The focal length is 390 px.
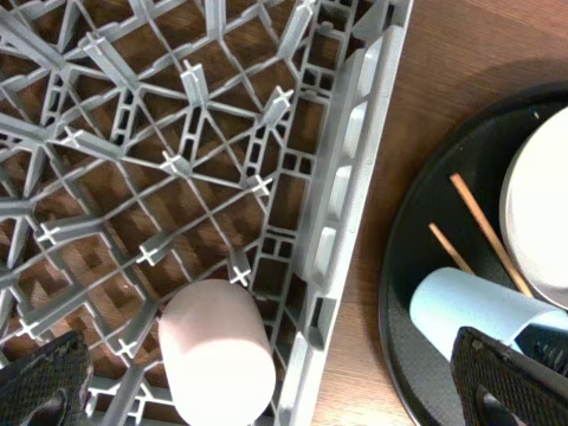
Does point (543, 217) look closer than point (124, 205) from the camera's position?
No

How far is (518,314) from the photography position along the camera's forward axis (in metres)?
0.24

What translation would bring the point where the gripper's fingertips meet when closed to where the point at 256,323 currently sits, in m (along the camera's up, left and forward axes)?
(-0.035, 0.014, 0.144)

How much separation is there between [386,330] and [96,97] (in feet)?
0.94

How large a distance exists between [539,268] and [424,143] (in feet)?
0.50

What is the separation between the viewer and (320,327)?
0.762 feet

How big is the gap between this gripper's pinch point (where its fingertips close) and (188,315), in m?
0.15

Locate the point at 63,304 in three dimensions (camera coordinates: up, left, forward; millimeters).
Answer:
(-59, 141, 240)

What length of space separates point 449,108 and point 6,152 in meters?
0.35

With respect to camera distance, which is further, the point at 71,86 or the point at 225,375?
the point at 71,86

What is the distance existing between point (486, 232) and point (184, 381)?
0.897 feet

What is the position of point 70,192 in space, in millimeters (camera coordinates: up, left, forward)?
(15, 154, 271)

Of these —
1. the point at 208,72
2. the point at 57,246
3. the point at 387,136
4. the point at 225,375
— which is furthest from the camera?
the point at 387,136

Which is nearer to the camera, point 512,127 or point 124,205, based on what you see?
point 124,205

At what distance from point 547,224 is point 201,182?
30.3 cm

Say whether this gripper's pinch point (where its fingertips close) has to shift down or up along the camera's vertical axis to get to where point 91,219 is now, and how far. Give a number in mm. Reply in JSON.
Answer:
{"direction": "up", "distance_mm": 29}

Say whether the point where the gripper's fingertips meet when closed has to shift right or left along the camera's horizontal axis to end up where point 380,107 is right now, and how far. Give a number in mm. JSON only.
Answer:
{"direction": "right", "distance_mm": 57}

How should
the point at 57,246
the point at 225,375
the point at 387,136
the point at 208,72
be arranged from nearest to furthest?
the point at 225,375 < the point at 57,246 < the point at 208,72 < the point at 387,136

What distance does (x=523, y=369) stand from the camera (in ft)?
0.23

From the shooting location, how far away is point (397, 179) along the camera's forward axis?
0.33 m

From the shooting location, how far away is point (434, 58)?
12.99 inches

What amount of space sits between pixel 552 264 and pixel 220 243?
0.29 meters

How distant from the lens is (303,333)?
23.9 centimetres

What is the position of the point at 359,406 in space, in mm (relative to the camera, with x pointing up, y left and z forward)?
(-167, -65, 332)

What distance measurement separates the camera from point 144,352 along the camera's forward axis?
303 millimetres

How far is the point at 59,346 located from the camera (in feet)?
0.27

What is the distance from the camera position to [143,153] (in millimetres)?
288
